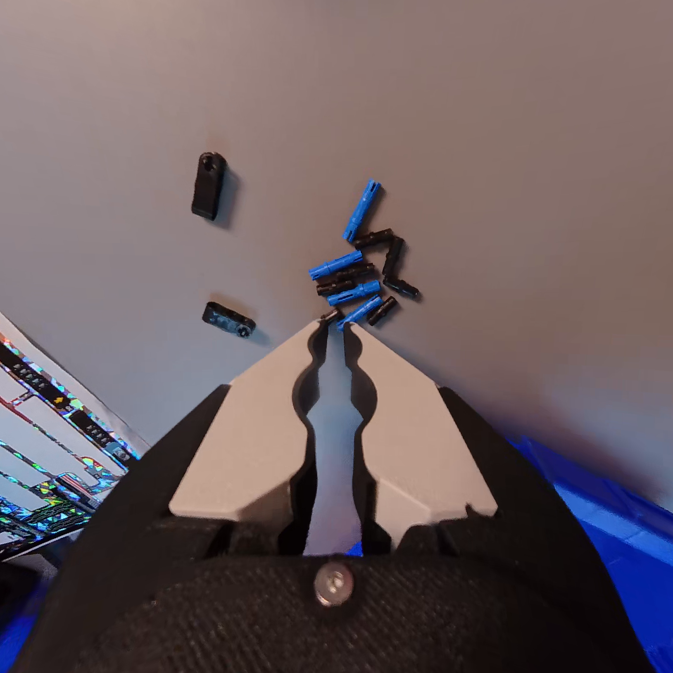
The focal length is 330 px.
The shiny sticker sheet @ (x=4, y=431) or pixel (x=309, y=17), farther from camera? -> For the shiny sticker sheet @ (x=4, y=431) versus pixel (x=309, y=17), the deeper object is the shiny sticker sheet @ (x=4, y=431).
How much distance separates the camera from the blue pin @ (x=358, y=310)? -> The blue pin @ (x=358, y=310) is at a depth of 153 mm.
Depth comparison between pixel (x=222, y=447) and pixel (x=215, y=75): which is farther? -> Between pixel (x=222, y=447) and pixel (x=215, y=75), the object deeper in the scene is pixel (x=215, y=75).
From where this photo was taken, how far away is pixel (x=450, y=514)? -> The distance between the camera and pixel (x=450, y=514) comes out to 62 mm.
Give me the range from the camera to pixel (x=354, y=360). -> The z-distance from the camera to pixel (x=354, y=360) is 126 mm.
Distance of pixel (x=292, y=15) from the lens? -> Seen from the camera, pixel (x=292, y=15) lies at a depth of 112 mm.
